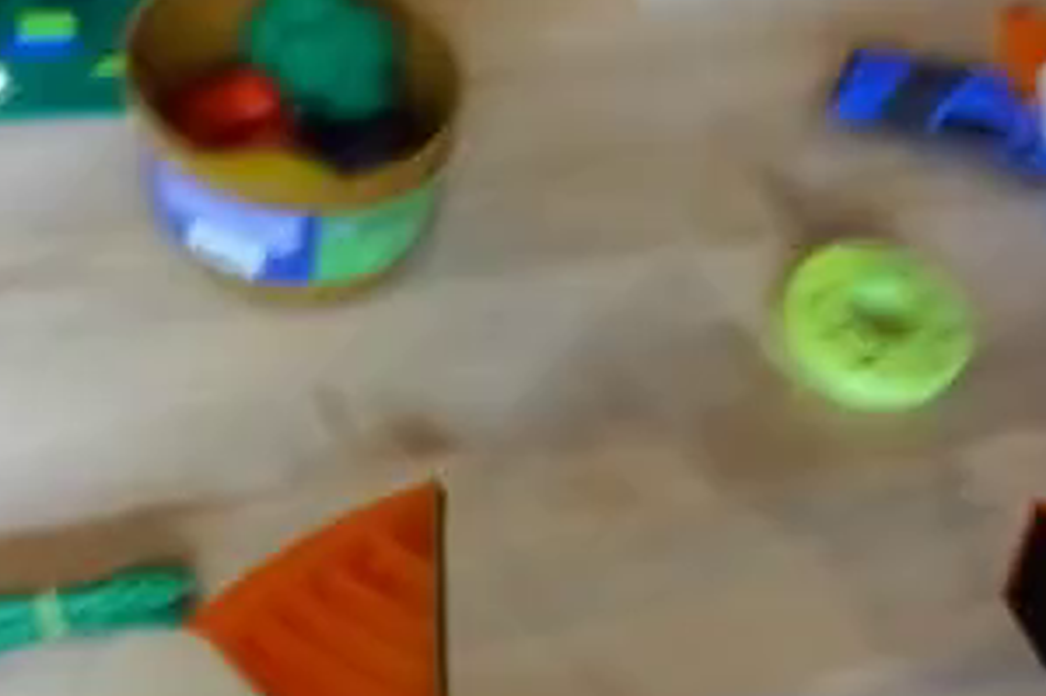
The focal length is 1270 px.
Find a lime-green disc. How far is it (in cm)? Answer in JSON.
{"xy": [872, 313], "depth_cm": 61.8}
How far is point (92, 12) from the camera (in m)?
0.66
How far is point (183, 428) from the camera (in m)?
0.55
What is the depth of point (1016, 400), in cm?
61.8
